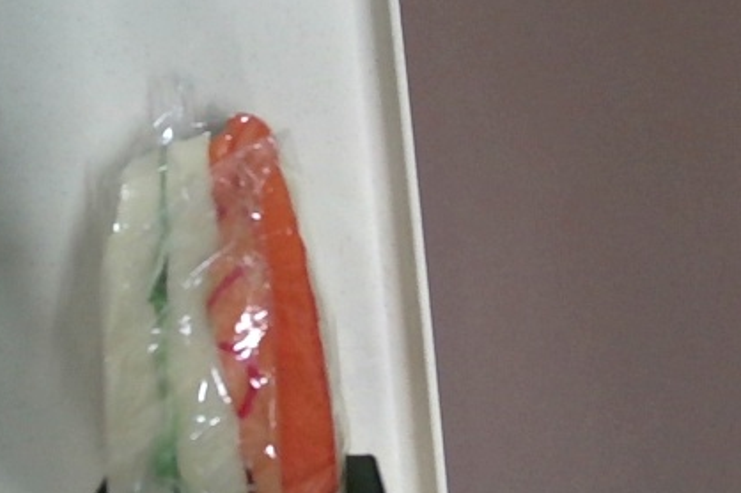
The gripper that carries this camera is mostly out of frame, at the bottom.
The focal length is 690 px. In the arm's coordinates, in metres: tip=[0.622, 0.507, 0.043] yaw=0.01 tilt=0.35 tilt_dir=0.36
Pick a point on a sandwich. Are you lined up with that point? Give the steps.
Sandwich: pixel (226, 408)
Where the gripper would land: (252, 483)
Error right in the image ≈ -0.010 m
Error up in the image ≈ 0.022 m
Image right, in the arm's axes = (cos(yaw), sin(yaw)) = (cos(0.01), sin(0.01)) = (1.000, 0.010)
Image up, in the arm's axes = (-sin(yaw), cos(yaw)) = (-0.010, 1.000)
Move = error right · image right + error up · image up = -0.010 · (1.000, 0.010) + 0.022 · (-0.010, 1.000) = (-0.010, 0.022) m
Goal = tip + move = (0.622, 0.507) + (-0.010, 0.022) = (0.612, 0.529) m
Distance to move = √((-0.010)² + 0.022²) = 0.024 m
Lined up (within 0.02 m)? 0.024 ≥ 0.02, so no
